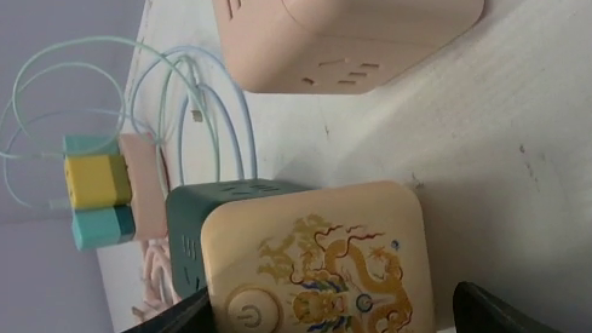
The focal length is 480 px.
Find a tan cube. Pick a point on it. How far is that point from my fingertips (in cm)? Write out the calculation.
Where the fingertips would meet: pixel (341, 293), depth ≈ 14.9 cm
Tan cube: pixel (325, 241), depth ≈ 11.6 cm
Forward = object depth - fingertip depth = 11.6 - 14.9 = -3.3 cm
Right of the fingertips ≈ -0.4 cm
Down from the fingertips ≈ -1.7 cm
Total distance = √(forward² + right² + down²) = √((-3.3)² + (-0.4)² + (-1.7)²) = 3.7 cm
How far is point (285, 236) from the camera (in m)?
0.117
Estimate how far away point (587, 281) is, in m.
0.120
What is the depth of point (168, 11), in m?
0.348
